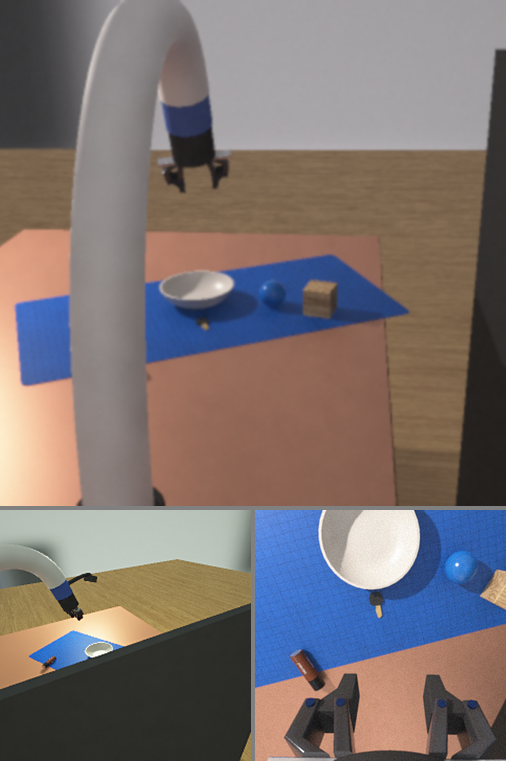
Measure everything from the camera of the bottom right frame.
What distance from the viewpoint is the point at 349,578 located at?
0.998 feet

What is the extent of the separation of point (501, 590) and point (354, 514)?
8.56 inches

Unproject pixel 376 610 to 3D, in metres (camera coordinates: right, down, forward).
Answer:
(-0.005, -0.037, 0.344)

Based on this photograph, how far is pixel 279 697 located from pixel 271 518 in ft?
0.906

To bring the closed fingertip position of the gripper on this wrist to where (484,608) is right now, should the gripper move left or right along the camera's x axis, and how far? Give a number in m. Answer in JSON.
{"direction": "right", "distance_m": 0.158}

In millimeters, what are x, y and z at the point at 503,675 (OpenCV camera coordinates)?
(223, 74, 400)

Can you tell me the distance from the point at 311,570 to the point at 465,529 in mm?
220

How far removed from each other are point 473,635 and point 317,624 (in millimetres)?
251

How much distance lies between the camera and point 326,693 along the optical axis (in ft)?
1.317

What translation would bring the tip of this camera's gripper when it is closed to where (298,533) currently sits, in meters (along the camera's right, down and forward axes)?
(-0.114, -0.164, 0.167)

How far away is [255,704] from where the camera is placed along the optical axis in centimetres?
40.4

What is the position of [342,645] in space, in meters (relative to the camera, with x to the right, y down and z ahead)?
(-0.061, 0.015, 0.366)

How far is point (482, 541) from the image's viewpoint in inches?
12.32

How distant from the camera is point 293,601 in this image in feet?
1.109

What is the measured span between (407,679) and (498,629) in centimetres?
17.5

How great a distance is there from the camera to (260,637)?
1.172 ft

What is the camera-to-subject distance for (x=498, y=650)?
381mm

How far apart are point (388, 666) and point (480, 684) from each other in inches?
6.87

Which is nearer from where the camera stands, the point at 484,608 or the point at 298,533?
the point at 298,533

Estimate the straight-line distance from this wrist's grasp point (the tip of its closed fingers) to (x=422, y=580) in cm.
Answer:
23.0

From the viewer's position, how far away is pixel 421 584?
1.094ft

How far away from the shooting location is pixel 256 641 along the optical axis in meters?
0.360
